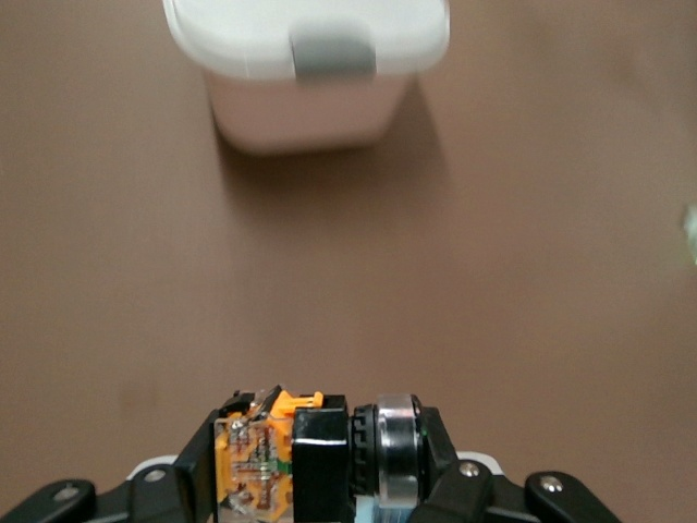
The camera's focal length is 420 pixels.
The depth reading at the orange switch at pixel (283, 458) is 5 inches.
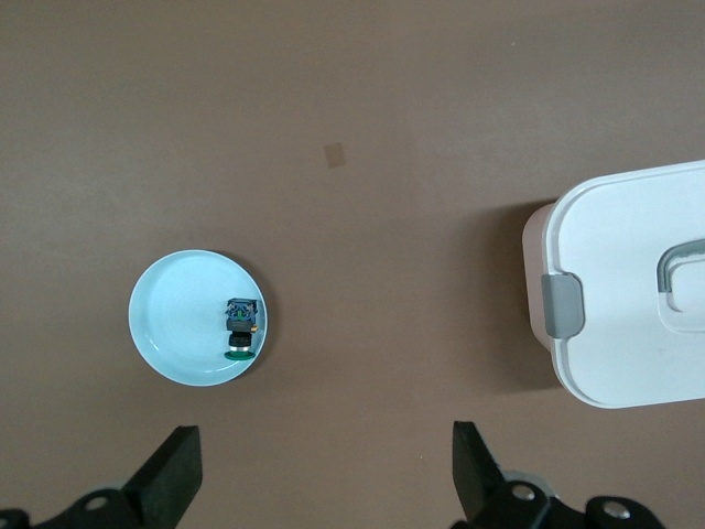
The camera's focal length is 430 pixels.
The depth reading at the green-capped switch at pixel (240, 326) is 22 inches.
